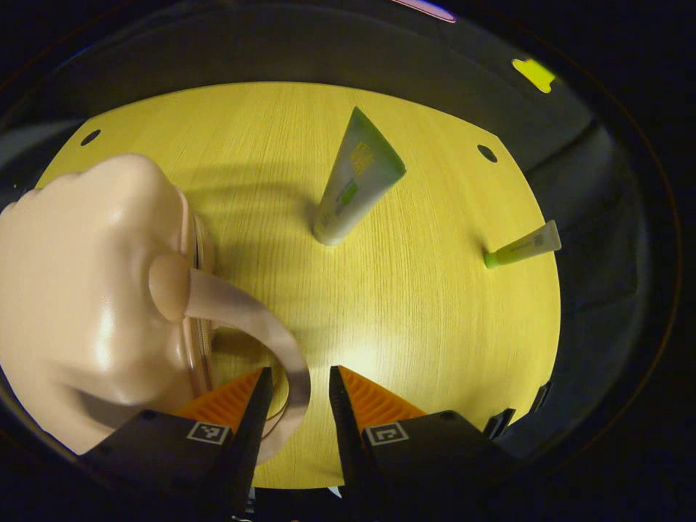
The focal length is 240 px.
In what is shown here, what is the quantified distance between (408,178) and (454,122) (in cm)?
32.0

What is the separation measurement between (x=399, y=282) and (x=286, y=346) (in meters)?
0.16

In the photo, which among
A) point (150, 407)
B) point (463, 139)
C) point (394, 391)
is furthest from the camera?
point (463, 139)

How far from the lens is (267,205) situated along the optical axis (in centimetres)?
23.3

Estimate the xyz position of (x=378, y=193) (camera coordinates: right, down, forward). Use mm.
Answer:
(20, -46, 136)

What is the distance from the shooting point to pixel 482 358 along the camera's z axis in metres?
0.25

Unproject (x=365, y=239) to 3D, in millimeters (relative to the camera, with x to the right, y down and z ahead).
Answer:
(20, -26, 250)

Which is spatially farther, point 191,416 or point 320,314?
point 320,314

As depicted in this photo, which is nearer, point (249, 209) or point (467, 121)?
point (249, 209)

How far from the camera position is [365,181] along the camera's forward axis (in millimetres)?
134

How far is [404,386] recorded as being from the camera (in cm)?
21.5

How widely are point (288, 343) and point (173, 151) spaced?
12.73 inches

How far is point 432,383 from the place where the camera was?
224 millimetres

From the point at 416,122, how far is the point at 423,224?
0.863 ft

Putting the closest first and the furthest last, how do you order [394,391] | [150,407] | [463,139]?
1. [150,407]
2. [394,391]
3. [463,139]

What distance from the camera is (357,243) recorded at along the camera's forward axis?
24.6 cm

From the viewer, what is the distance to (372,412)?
0.287 ft

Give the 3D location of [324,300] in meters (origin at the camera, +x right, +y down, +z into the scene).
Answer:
(-0.022, 0.043, 0.219)

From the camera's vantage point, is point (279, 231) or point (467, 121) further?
point (467, 121)

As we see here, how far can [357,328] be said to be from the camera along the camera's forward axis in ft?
0.72

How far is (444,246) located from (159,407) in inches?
12.58

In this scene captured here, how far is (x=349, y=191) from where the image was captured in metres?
0.15

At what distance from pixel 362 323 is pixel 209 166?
0.28 m
